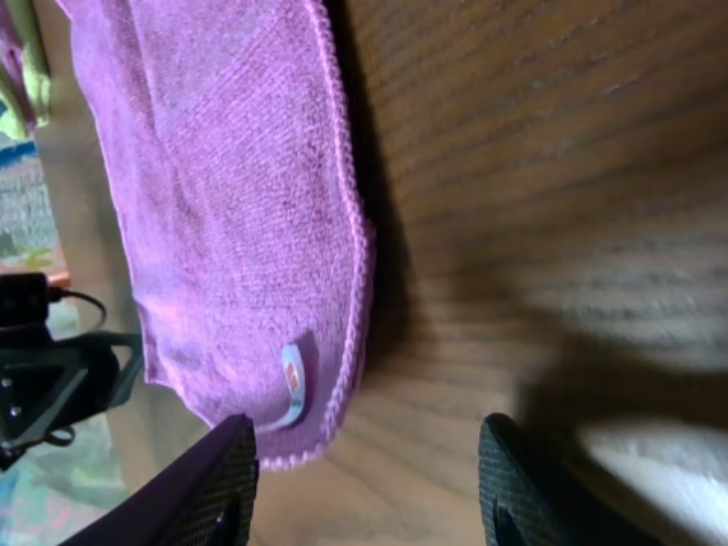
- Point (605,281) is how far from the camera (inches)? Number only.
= 2.9
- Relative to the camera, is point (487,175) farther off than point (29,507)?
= No.
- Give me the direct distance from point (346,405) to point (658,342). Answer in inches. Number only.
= 2.8
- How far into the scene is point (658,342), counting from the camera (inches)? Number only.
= 2.8
